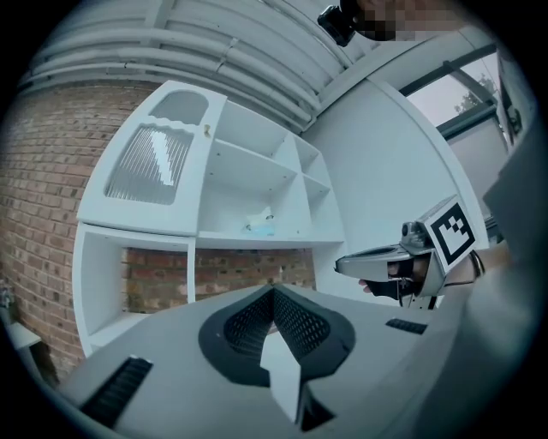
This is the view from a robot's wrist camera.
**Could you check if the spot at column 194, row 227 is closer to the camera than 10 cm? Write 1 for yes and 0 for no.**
0

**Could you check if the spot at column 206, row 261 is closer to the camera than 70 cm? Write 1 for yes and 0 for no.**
1

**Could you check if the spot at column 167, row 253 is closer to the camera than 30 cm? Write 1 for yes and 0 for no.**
0

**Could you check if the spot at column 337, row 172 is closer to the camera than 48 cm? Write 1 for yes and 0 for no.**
0

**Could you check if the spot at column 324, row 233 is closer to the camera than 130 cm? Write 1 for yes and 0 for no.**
1

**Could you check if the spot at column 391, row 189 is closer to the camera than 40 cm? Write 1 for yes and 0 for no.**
0

